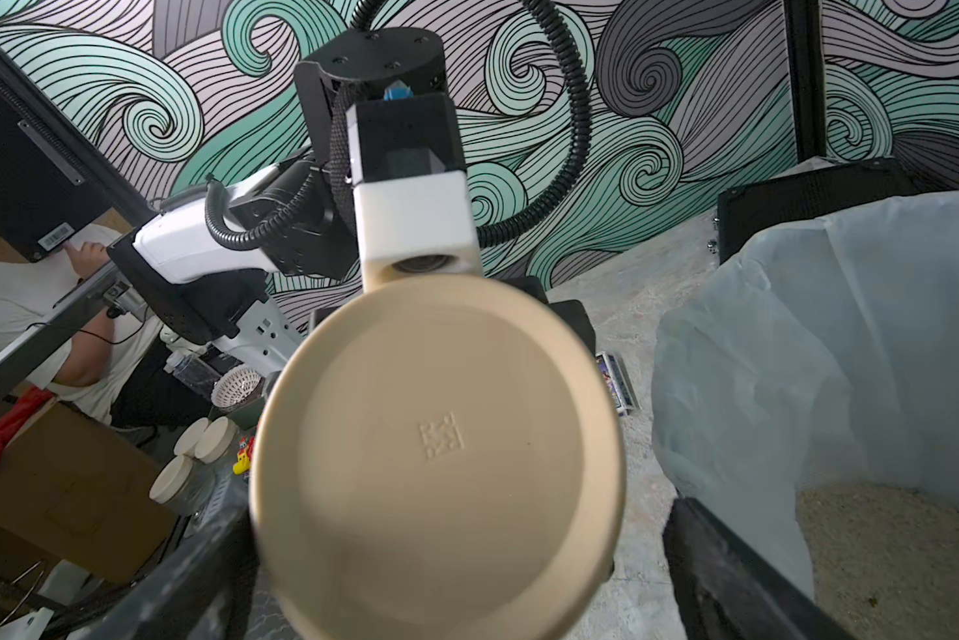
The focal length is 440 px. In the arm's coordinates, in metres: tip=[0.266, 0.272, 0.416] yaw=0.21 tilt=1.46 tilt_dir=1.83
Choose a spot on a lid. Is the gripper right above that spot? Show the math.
Lid: pixel (439, 475)
Going straight down, the gripper lands at: (459, 525)
Error right in the image: about 0.002 m
Error up in the image: about 0.002 m
Image right, in the arm's axes = (cos(yaw), sin(yaw)) = (cos(0.21), sin(0.21)) = (0.978, 0.208)
Image up, in the arm's axes = (-sin(yaw), cos(yaw)) = (-0.208, 0.978)
Move = error right * image right + error up * image up = 0.002 * (0.978, 0.208) + 0.002 * (-0.208, 0.978) = (0.002, 0.002) m
Target = tip + move = (0.266, 0.272) + (0.002, 0.002) = (0.268, 0.274) m
Distance to move = sqrt(0.002^2 + 0.002^2) = 0.003 m
Lined up (within 0.02 m)? 0.003 < 0.02, so yes
